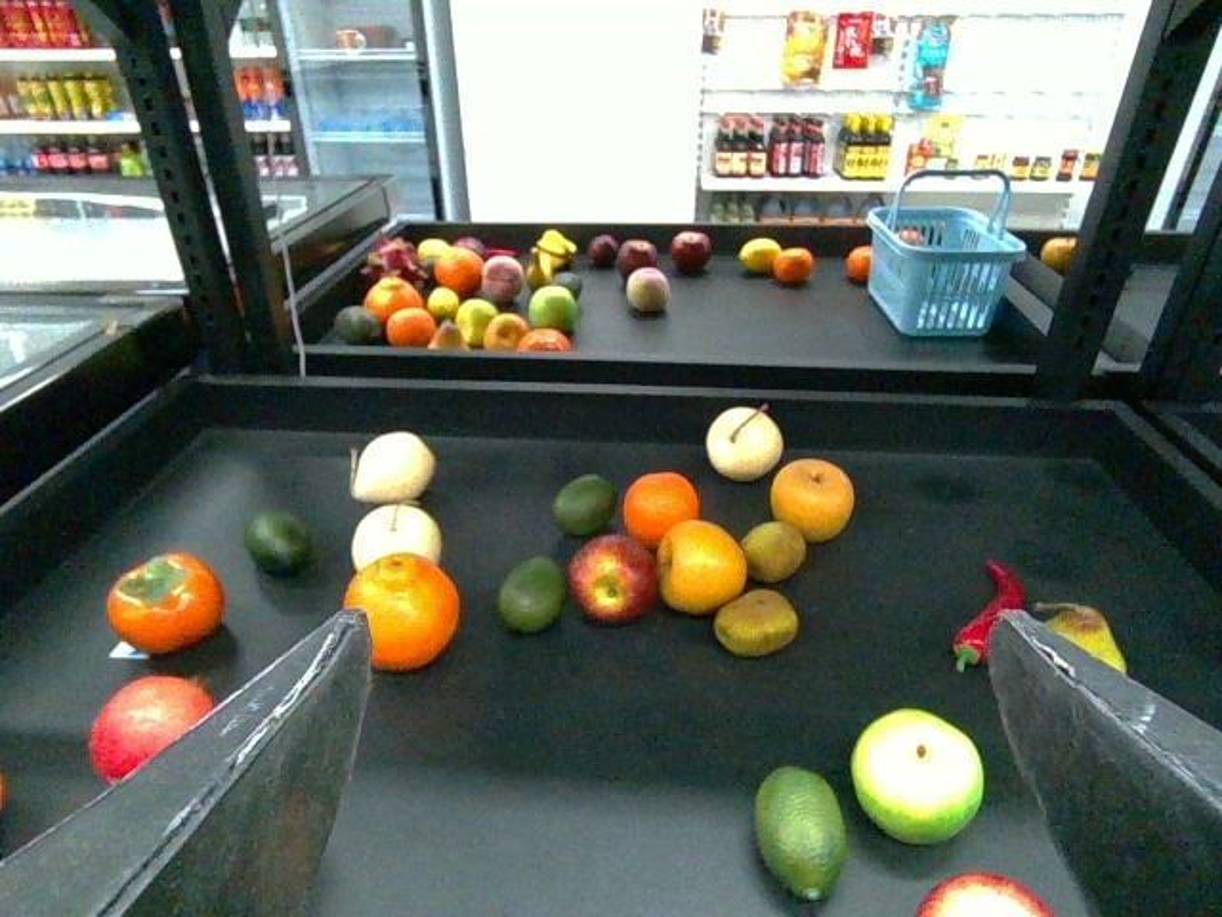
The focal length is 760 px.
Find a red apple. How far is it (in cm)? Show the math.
Location: (613, 572)
Edge pixels: (613, 535), (613, 623)
Size in the image = 623 − 535 = 88 px
Actual size ≈ 8.1 cm
Depth = focal length × actual size / size in the image = 760 × 8.1 / 88 = 70.0 cm
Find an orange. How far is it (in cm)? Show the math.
Location: (405, 593)
Edge pixels: (383, 559), (429, 662)
Size in the image = √((429 − 383)² + (662 − 559)²) = 113 px
Actual size ≈ 9.4 cm
Depth = focal length × actual size / size in the image = 760 × 9.4 / 113 = 63.2 cm
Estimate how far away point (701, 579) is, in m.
0.68
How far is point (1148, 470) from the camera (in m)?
0.85
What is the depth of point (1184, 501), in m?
0.80
